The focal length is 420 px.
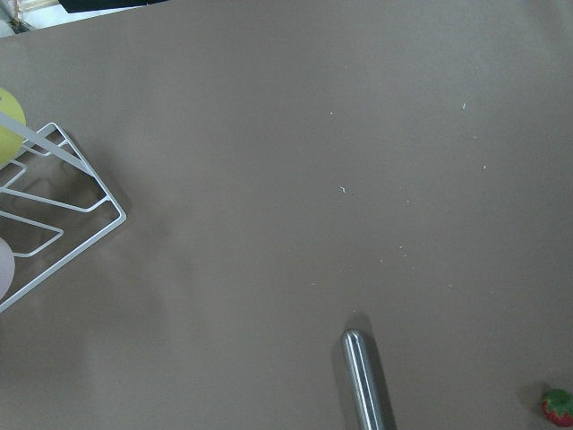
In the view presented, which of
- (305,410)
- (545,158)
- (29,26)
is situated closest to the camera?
(305,410)

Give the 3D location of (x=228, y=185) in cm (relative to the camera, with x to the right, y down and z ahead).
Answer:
(-6.2, -3.4, 44.4)

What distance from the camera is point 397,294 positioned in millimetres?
425

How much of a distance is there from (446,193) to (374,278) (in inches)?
4.71

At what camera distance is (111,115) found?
17.99 inches

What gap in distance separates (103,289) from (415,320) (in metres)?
0.319

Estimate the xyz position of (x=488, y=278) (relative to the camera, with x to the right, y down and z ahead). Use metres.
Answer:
(0.207, 0.062, 0.428)

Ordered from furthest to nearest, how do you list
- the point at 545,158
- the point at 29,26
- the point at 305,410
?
the point at 29,26
the point at 545,158
the point at 305,410

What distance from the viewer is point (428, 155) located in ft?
1.476

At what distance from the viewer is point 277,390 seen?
1.340 ft

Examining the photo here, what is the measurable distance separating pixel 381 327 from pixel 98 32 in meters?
0.450

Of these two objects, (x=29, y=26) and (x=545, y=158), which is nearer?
(x=545, y=158)

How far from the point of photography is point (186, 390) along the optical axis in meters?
0.408

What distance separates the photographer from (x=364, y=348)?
0.402 m

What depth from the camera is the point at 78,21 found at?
1.562 feet

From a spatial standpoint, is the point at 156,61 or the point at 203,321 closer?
the point at 203,321

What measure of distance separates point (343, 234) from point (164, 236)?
187 millimetres

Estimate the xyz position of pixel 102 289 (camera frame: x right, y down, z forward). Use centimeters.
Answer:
(-18.8, 7.4, 42.5)

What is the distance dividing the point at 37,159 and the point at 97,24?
170 millimetres

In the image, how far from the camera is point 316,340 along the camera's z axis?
417 millimetres

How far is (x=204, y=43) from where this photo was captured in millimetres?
472

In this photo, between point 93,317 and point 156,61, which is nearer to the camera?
point 93,317

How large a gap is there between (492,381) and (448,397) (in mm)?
48
